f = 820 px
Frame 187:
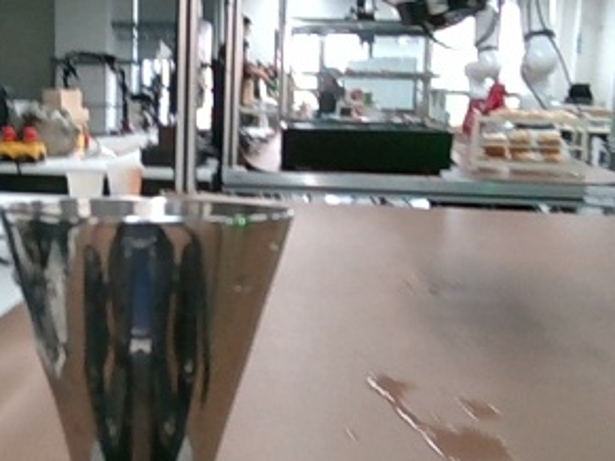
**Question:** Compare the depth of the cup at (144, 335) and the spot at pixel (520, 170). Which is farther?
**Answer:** spot at pixel (520, 170)

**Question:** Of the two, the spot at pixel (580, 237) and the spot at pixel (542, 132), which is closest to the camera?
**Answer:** spot at pixel (580, 237)

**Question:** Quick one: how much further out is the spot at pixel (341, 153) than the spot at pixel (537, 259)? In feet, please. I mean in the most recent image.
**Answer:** 3.6

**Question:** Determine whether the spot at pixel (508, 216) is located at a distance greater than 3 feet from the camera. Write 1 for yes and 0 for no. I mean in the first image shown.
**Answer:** 1

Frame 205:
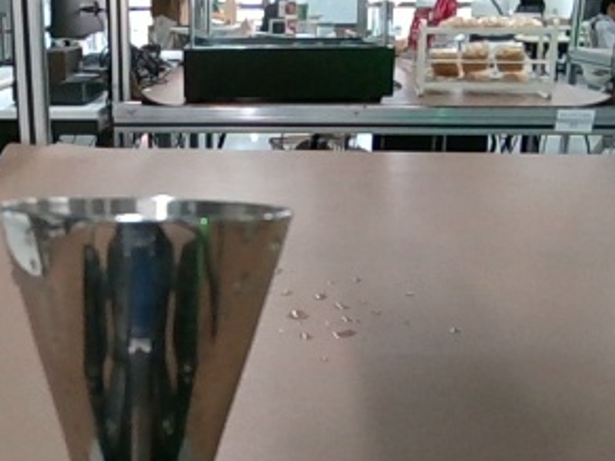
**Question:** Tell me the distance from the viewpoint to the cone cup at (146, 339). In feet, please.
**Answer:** 0.4

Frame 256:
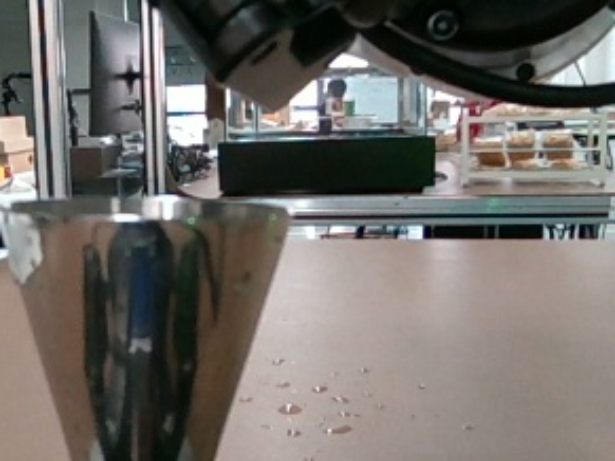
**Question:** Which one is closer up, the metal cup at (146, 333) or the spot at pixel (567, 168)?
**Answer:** metal cup at (146, 333)

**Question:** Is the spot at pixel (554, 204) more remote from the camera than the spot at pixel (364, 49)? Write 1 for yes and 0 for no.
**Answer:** 1

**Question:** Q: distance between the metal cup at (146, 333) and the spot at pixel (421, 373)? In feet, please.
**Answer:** 1.8

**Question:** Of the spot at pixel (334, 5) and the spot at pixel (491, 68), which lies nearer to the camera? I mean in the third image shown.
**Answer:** spot at pixel (334, 5)

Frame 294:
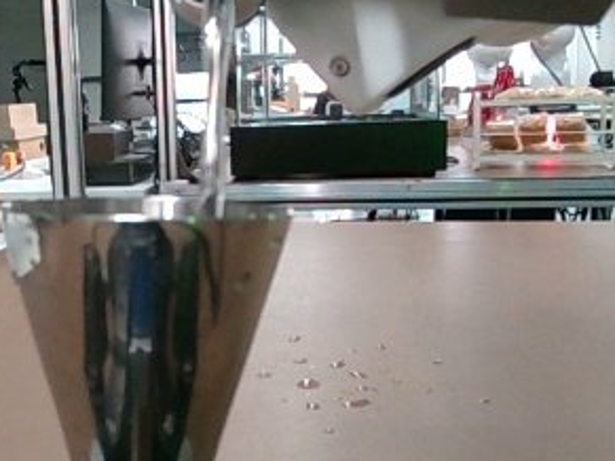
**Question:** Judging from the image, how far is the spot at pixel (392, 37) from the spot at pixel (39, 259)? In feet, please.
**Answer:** 0.5

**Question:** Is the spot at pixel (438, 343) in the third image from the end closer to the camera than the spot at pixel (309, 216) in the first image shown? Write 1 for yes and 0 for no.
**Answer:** 1

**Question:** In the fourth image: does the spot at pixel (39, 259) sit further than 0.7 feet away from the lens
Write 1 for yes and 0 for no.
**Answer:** 0

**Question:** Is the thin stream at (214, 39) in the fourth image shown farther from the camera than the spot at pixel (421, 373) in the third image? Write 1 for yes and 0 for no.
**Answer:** 0

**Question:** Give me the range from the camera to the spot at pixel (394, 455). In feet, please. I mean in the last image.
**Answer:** 1.5

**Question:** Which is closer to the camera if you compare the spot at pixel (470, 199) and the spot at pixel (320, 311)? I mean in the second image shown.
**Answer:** spot at pixel (320, 311)

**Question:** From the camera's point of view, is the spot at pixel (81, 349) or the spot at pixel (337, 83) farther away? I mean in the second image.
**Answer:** spot at pixel (337, 83)

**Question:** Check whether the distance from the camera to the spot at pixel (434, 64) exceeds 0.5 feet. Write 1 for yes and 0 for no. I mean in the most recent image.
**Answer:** 1

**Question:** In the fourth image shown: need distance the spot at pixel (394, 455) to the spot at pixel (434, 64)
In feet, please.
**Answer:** 0.9

